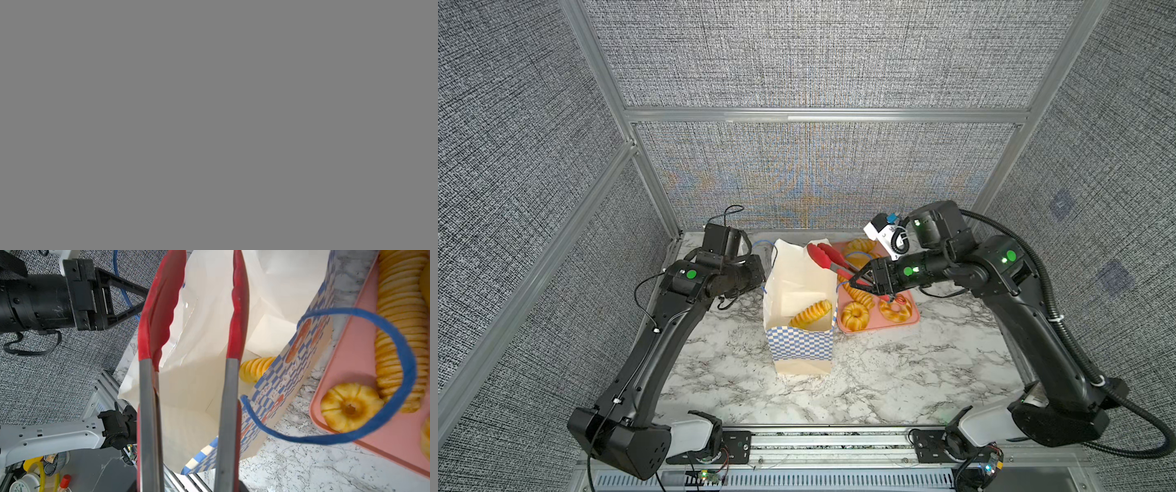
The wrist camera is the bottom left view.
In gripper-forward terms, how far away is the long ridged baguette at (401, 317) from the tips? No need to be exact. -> 27cm
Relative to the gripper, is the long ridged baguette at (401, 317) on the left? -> Nope
